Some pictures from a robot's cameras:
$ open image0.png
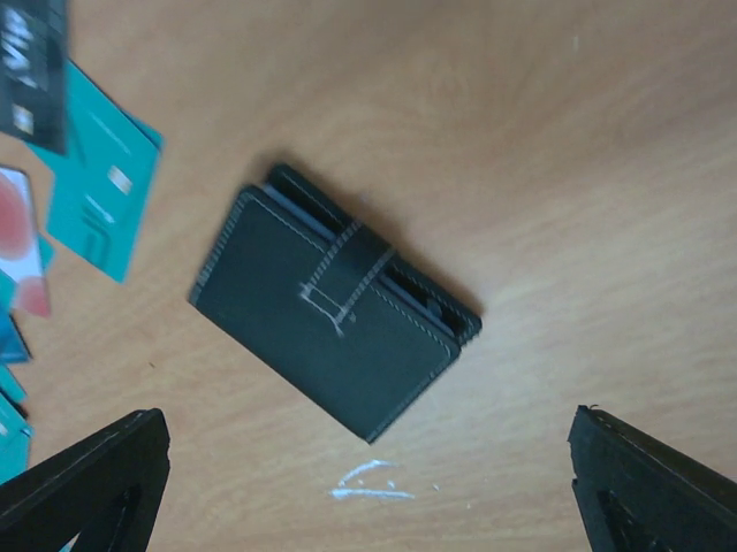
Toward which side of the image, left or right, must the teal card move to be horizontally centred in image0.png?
Right

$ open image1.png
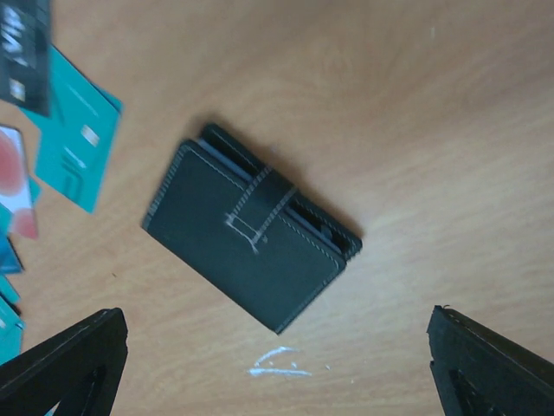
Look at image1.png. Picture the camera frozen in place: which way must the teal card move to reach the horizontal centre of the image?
Right

